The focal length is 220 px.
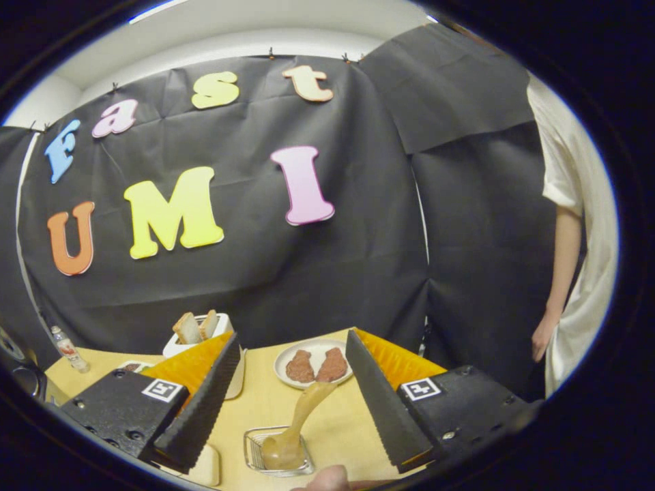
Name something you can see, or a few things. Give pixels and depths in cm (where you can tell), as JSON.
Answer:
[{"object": "plate", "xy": [316, 363], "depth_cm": 44.8}, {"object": "wire chopstick holder", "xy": [276, 451]}, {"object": "wooden spoon", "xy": [297, 426]}]

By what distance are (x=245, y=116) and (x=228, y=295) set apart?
0.741 metres

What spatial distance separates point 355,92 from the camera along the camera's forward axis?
0.771 m

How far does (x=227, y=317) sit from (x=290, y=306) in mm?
251

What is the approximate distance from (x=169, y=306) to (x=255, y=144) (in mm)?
697

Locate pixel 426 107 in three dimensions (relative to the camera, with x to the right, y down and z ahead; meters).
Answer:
(0.431, -0.615, 0.630)

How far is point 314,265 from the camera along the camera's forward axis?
708mm

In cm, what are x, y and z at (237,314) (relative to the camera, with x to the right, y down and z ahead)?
(-28.3, 25.1, 62.5)

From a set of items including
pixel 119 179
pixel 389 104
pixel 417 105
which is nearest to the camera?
pixel 119 179

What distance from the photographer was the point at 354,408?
28.9 cm

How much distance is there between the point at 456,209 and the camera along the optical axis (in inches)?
26.69

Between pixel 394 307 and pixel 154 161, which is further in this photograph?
pixel 394 307

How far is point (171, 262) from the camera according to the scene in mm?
566

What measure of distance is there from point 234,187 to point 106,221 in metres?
0.511

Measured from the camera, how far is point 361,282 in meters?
0.758

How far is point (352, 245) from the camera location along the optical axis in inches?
29.47

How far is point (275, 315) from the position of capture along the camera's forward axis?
0.666 meters

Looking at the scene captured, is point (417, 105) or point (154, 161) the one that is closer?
point (154, 161)
